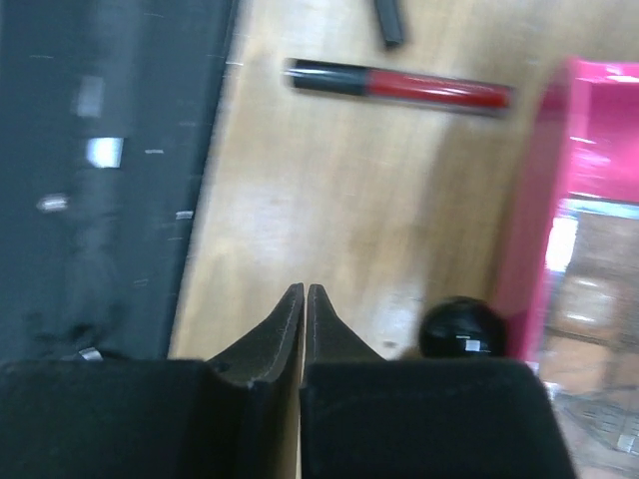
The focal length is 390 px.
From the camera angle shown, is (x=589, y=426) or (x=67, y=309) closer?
(x=589, y=426)

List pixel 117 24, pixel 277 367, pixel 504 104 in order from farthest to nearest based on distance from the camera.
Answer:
pixel 117 24 > pixel 504 104 > pixel 277 367

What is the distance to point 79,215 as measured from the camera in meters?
0.219

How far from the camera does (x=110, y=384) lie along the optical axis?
0.108 ft

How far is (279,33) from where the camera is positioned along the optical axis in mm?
189

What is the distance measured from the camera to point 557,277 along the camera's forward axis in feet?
0.635

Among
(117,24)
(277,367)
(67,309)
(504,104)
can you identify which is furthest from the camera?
(67,309)

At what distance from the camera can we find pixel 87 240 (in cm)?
22.2

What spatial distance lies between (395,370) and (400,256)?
0.172 meters

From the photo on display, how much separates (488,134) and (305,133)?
0.089 m

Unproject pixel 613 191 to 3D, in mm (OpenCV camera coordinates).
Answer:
(137, -24, 182)

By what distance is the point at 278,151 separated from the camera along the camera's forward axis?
200 millimetres

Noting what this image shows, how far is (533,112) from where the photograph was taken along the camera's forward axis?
7.14 inches

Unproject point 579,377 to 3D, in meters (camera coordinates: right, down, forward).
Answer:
(0.134, 0.071, 0.202)

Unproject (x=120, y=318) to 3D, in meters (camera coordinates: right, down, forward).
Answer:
(-0.119, 0.045, 0.229)

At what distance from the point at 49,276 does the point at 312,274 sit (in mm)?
156

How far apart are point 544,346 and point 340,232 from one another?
121mm

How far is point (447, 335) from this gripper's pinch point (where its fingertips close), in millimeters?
59

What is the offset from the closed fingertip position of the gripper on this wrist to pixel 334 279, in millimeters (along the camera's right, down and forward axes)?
(13, 1, 60)

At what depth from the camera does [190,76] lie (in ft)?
0.652

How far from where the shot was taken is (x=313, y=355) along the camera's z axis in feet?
0.265

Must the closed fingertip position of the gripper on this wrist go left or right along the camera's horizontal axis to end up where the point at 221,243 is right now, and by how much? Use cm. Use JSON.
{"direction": "left", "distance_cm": 4.9}

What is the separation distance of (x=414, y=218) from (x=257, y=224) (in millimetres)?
82

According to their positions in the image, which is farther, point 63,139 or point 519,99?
point 63,139

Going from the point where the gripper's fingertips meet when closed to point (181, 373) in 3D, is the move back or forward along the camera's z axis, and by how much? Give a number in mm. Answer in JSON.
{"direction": "back", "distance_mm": 115}

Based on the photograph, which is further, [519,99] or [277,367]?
[519,99]
